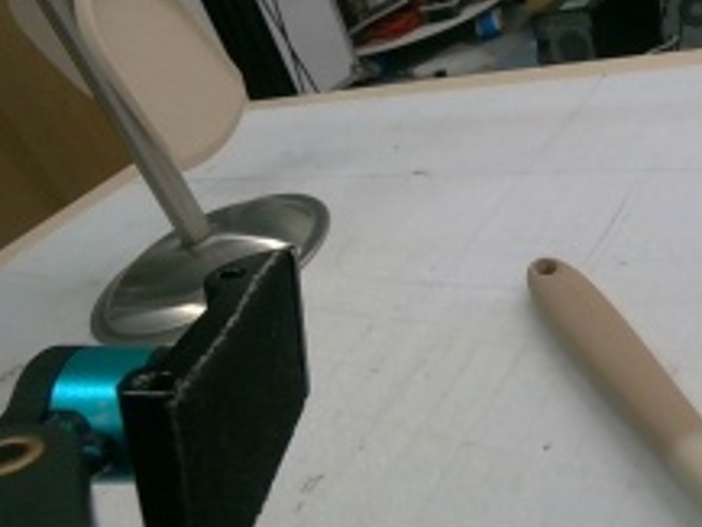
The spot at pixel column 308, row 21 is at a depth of 266.1 cm.
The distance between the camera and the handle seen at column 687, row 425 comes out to 18.1 cm.
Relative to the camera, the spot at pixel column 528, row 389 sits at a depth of 24.2 cm.
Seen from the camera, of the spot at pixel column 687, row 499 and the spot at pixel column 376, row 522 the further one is the spot at pixel column 376, row 522.
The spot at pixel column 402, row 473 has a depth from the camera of 23.5 cm.
